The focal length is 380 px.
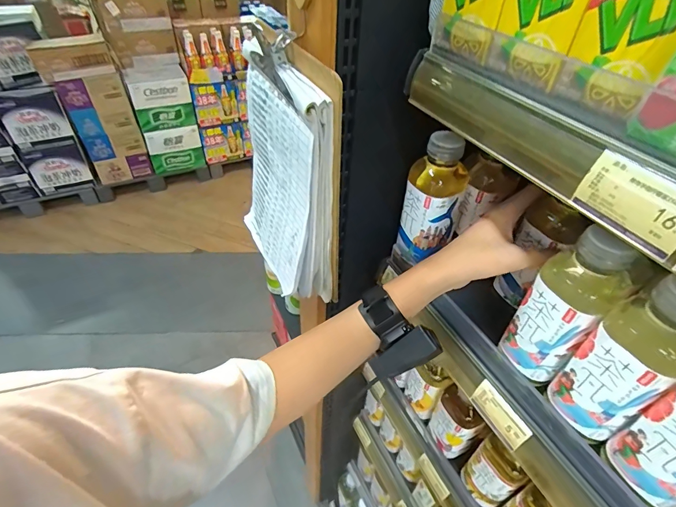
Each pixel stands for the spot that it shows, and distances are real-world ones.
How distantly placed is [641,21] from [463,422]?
1.542 ft

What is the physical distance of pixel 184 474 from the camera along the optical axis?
284mm

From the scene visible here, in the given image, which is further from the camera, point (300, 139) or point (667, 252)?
point (300, 139)

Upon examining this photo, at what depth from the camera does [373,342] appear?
0.417 metres

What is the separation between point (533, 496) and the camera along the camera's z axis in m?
0.445

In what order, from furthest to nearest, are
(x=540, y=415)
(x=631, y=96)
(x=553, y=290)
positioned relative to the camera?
(x=540, y=415) → (x=553, y=290) → (x=631, y=96)

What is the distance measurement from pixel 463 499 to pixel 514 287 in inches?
13.44

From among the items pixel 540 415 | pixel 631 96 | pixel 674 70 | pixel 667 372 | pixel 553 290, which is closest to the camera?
pixel 674 70

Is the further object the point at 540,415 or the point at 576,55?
the point at 540,415

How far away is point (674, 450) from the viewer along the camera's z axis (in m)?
0.282

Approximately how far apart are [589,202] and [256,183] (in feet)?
1.431

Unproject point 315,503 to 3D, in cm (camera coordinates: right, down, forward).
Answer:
(-7.8, 87.6, 132.8)

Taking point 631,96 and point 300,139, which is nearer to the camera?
point 631,96

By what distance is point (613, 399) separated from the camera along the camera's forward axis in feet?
1.030

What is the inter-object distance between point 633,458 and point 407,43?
1.532ft

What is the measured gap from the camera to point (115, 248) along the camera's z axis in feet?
8.215

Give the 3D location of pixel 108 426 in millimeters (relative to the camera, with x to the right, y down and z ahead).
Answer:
(-136, 103, 225)

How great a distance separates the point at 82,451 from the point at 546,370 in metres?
0.388

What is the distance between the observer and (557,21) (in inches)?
10.41

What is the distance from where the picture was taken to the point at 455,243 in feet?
1.288

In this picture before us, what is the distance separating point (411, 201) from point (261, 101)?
219 mm

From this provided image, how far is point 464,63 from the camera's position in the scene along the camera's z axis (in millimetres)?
334

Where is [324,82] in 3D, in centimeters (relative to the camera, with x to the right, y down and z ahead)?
(-1.2, -15.4, 33.8)
